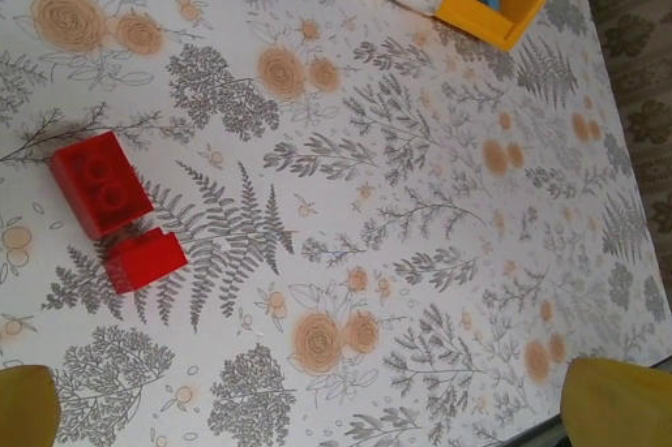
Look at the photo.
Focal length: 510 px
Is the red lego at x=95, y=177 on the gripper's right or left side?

I'm going with left.

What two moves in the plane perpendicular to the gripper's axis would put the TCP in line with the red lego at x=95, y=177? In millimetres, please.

Go 106 millimetres left and 31 millimetres down.

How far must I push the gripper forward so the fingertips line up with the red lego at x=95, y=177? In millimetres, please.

Close to 167 millimetres.

